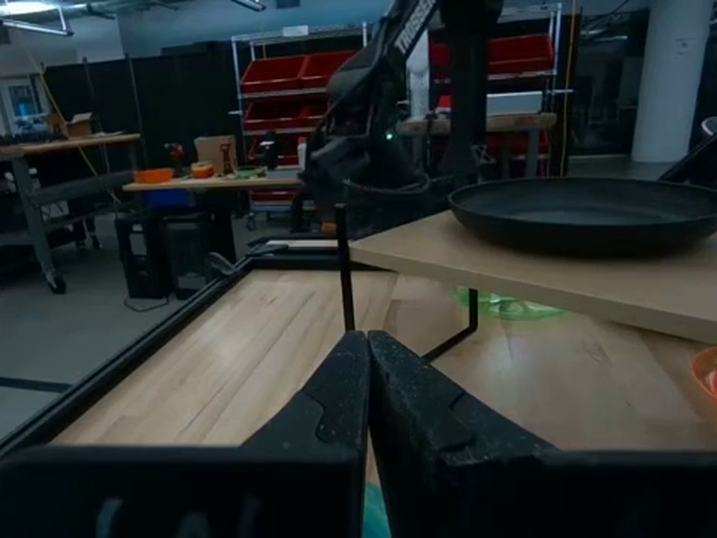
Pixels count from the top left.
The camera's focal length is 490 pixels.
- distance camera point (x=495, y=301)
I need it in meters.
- Its depth is about 0.65 m.
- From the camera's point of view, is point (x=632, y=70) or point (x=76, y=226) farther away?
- The more distant is point (x=632, y=70).
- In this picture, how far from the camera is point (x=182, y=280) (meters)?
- 3.18 m from the camera.
